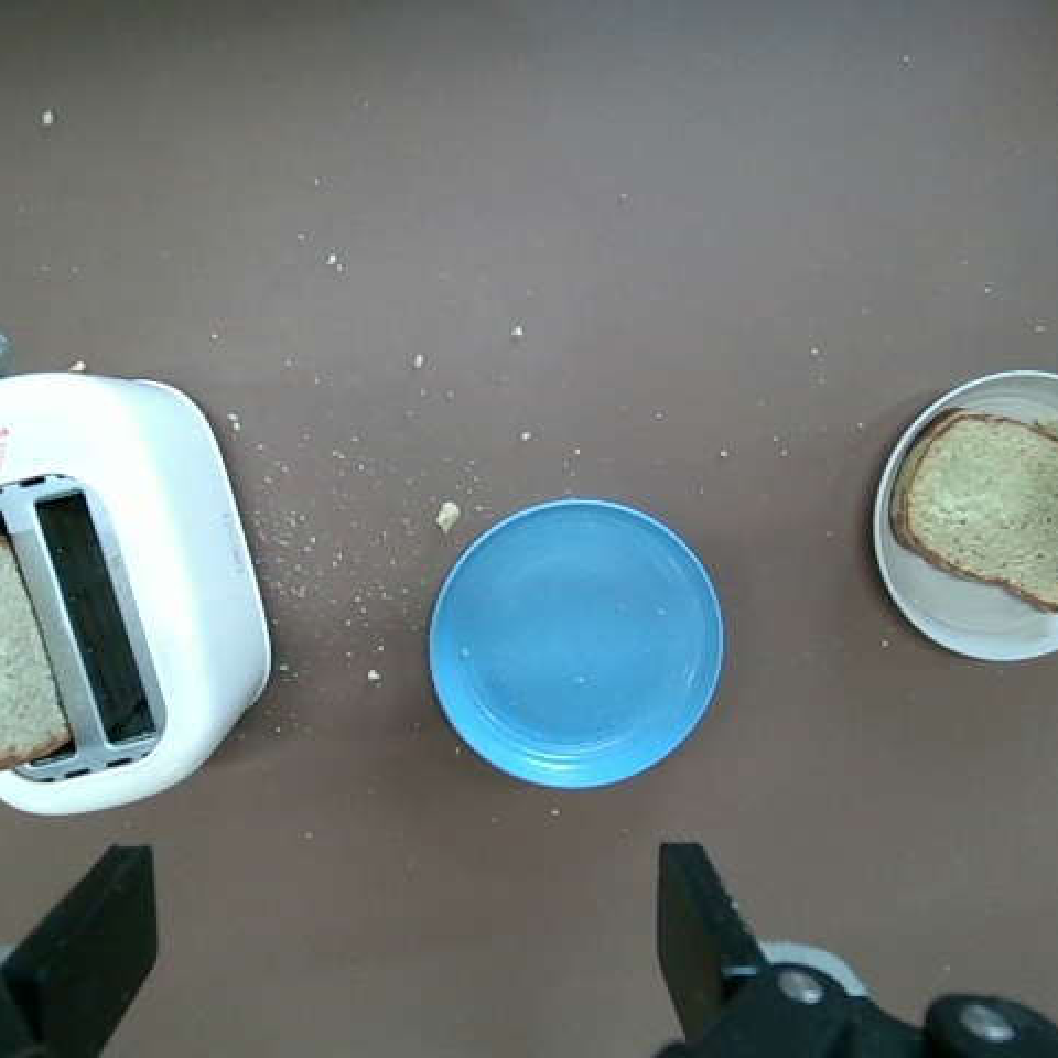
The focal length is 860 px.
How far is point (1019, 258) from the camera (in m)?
0.575
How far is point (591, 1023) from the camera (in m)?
0.629
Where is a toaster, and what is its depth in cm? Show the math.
Position in the image: (91, 468)
Endpoints: (17, 375), (156, 791)
Size in pixels = √((156 − 17)² + (791 − 375)²) = 439 px
Physical size ≈ 21.5 cm
Depth = focal length × physical size / size in pixels = 860 × 21.5 / 439 = 42.1 cm
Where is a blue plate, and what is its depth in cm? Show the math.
Position in the image: (576, 622)
Endpoints: (430, 643), (721, 643)
Size in pixels = 721 − 430 = 291 px
Physical size ≈ 19.7 cm
Depth = focal length × physical size / size in pixels = 860 × 19.7 / 291 = 58.2 cm
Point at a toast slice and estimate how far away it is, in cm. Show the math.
Position in the image: (1001, 505)
Endpoints: (972, 578), (1035, 425)
Size in pixels = √((1035 − 972)² + (578 − 425)²) = 165 px
Physical size ≈ 11.0 cm
Depth = focal length × physical size / size in pixels = 860 × 11.0 / 165 = 57.3 cm
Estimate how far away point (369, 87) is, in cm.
54.6
